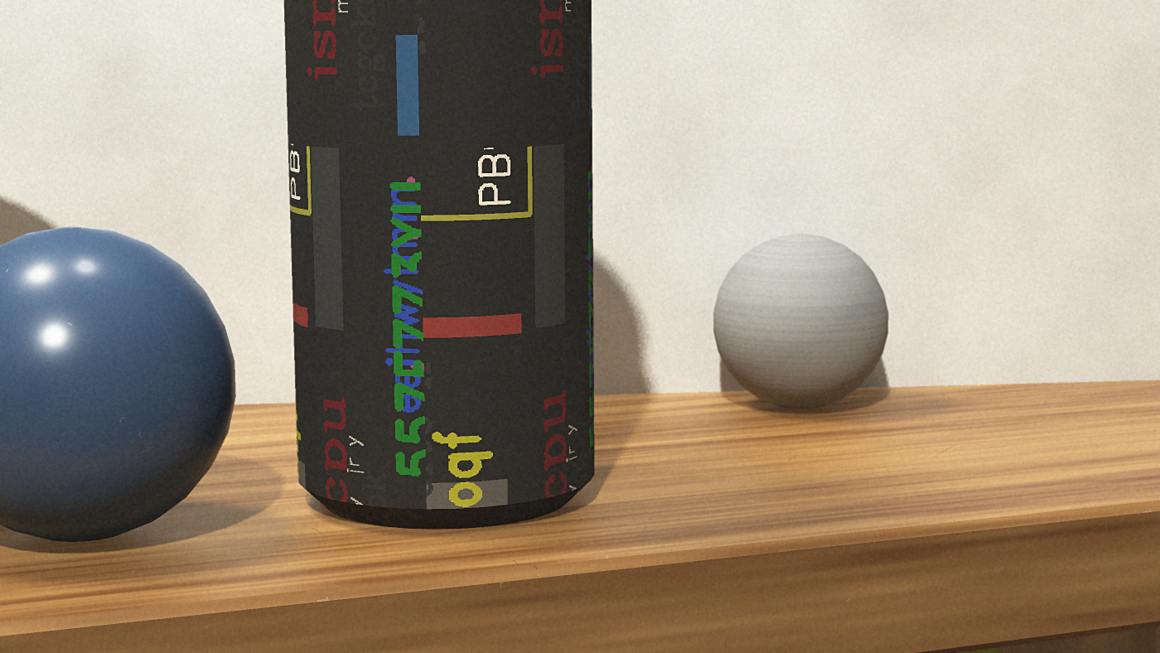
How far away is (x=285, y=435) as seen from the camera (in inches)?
20.91

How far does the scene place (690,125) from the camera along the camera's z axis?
1.894 ft

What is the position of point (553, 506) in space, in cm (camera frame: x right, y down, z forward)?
(-0.6, 4.0, 44.1)

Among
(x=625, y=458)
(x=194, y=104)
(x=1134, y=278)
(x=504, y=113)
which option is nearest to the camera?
(x=504, y=113)

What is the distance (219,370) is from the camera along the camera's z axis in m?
0.413

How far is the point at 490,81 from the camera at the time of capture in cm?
41.3

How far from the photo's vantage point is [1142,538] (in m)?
0.450

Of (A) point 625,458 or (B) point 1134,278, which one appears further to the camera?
(B) point 1134,278

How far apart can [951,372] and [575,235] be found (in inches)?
7.94

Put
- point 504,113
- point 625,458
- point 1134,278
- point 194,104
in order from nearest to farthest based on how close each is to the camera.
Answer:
1. point 504,113
2. point 625,458
3. point 194,104
4. point 1134,278

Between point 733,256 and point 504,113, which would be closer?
point 504,113

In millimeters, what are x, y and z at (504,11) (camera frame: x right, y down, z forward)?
(-16, -66, 412)

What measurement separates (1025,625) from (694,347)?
0.560 feet

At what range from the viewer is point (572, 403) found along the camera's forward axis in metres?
0.437

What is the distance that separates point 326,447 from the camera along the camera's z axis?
0.432 m

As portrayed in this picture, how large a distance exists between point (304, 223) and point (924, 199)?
0.227 meters

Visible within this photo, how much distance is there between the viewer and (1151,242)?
0.597m

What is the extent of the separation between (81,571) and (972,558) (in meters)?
0.190

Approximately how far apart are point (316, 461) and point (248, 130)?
0.521 feet

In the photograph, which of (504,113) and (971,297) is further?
(971,297)

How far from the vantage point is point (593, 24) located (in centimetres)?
57.0

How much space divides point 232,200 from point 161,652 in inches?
8.53

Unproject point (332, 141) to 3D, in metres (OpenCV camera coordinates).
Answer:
(-0.052, -0.039, 0.419)
